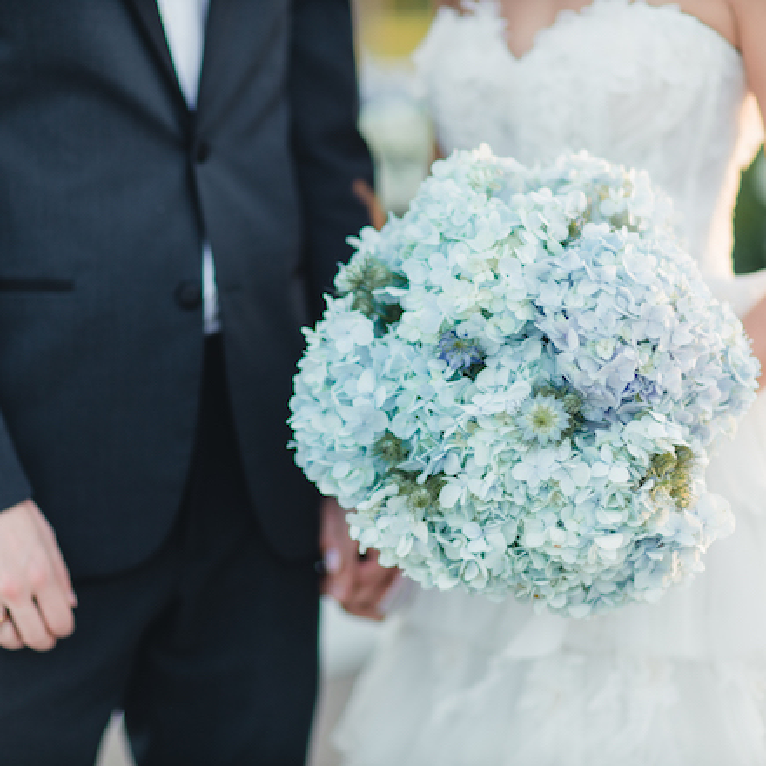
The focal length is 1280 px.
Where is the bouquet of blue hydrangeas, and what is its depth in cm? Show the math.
Pixel: (526, 387)
Edges: (439, 164), (610, 606)
Apparent size = sqrt((610 - 439)**2 + (606 - 164)**2) = 474 px
Actual size ~ 36.8 cm
Distance = focal length * actual size / apparent size = 1280 * 36.8 / 474 = 99.4 cm
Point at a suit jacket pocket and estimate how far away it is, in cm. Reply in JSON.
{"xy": [14, 284], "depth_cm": 117.4}
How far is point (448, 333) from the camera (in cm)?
100.8
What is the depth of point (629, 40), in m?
1.199
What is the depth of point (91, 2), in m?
1.157
